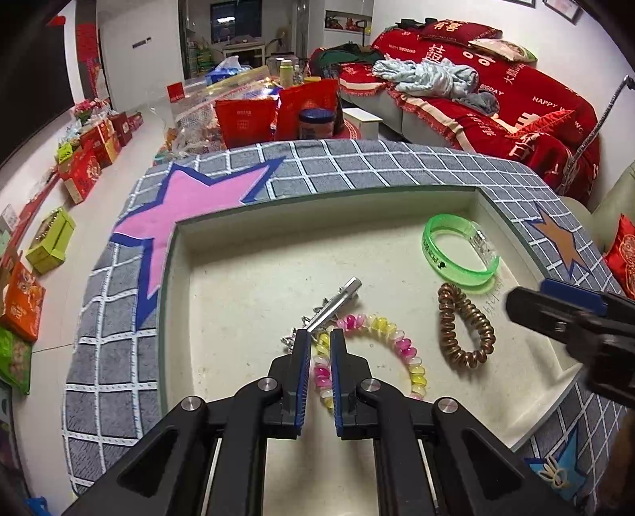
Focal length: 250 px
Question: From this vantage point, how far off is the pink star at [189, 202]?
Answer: 23.6 centimetres.

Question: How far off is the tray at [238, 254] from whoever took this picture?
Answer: 18.6 centimetres.

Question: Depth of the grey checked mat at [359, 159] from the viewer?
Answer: 30.4 centimetres.

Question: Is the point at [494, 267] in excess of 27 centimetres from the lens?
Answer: Nope.

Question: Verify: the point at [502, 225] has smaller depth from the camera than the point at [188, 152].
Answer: Yep.

